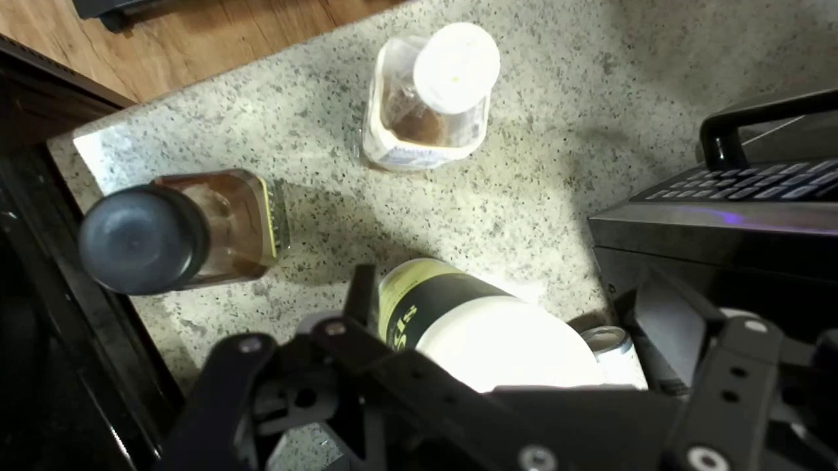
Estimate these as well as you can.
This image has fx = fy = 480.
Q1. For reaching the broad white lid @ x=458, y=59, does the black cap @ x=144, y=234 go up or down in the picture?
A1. up

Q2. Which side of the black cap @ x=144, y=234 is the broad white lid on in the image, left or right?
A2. right

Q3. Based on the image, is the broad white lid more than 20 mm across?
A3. Yes.

